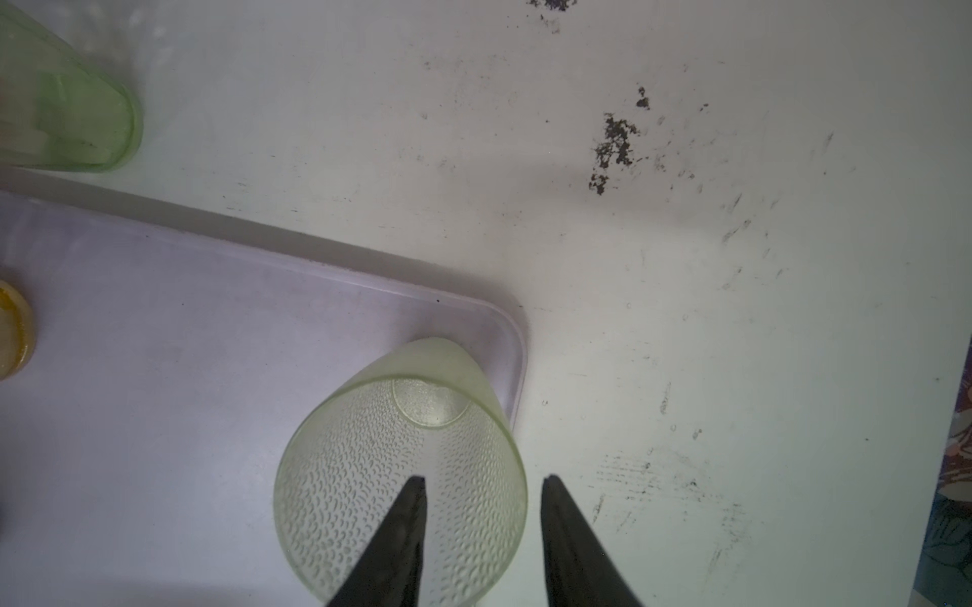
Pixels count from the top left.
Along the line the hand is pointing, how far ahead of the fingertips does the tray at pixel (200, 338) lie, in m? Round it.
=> 0.11 metres ahead.
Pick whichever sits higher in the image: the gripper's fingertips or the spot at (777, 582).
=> The gripper's fingertips are higher in the image.
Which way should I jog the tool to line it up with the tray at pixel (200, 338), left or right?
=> My answer: left.
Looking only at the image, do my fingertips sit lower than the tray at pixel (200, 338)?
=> Yes.
